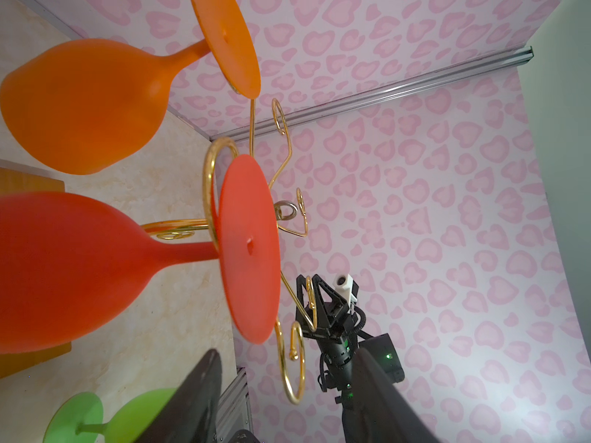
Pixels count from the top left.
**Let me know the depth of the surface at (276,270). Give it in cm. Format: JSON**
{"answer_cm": 13.7}

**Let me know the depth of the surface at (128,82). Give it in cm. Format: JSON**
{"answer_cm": 16.2}

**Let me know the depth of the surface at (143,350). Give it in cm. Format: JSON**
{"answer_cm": 43.7}

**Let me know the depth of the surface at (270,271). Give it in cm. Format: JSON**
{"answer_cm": 12.8}

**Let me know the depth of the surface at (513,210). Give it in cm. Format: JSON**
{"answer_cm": 71.6}

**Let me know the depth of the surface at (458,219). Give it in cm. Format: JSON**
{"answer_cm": 74.0}

